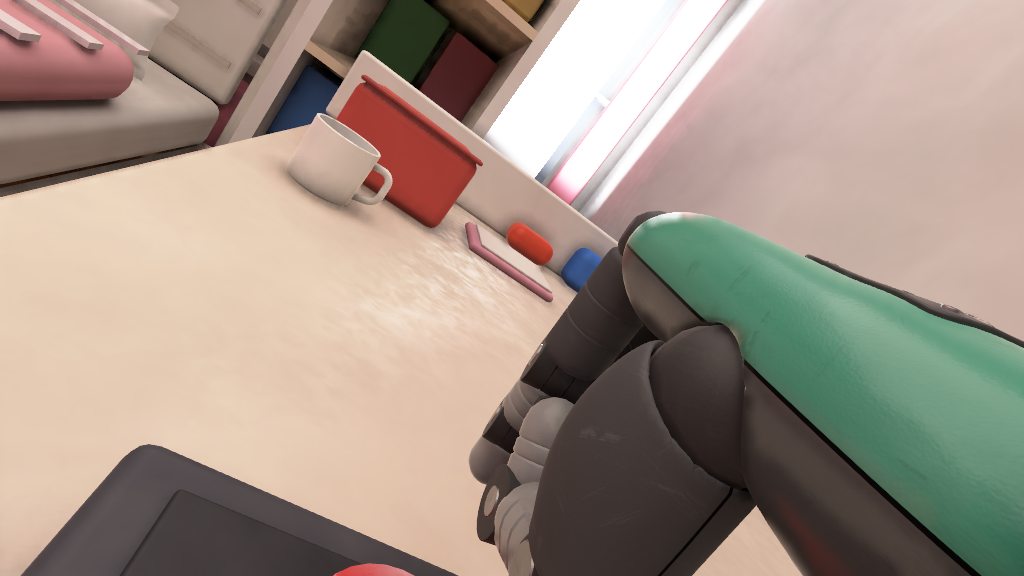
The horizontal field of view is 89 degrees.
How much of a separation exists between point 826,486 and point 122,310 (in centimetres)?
36.3

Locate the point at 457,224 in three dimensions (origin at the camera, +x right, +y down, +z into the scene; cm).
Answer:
(-12.7, -14.8, 121.0)

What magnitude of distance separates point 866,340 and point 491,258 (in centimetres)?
100.0

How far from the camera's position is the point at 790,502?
2.89 inches

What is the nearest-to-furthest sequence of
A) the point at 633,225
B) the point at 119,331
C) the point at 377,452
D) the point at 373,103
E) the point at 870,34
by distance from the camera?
the point at 633,225 < the point at 119,331 < the point at 377,452 < the point at 373,103 < the point at 870,34

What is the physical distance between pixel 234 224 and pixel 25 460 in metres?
0.319

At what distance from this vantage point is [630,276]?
0.457 ft

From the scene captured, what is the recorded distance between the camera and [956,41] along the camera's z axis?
124.0cm

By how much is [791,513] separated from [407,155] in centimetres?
91.3

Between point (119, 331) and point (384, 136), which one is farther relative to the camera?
point (384, 136)

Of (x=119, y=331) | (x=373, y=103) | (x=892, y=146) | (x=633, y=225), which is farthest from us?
(x=892, y=146)

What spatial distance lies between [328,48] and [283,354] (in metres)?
1.405

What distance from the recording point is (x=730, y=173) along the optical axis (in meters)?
1.738

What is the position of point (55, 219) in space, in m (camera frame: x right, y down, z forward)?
(-0.296, -0.044, 0.337)

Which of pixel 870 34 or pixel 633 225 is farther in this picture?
pixel 870 34

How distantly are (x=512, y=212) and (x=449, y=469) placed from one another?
1.138 m

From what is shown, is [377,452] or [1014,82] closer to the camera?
[377,452]

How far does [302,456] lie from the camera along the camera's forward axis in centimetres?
30.3

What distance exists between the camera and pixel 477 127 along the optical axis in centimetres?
142.4

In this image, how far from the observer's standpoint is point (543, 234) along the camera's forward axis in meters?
1.502

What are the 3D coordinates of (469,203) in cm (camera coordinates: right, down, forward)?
(-11.8, -23.5, 144.4)

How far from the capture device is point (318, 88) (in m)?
1.430

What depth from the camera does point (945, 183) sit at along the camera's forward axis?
1.056m
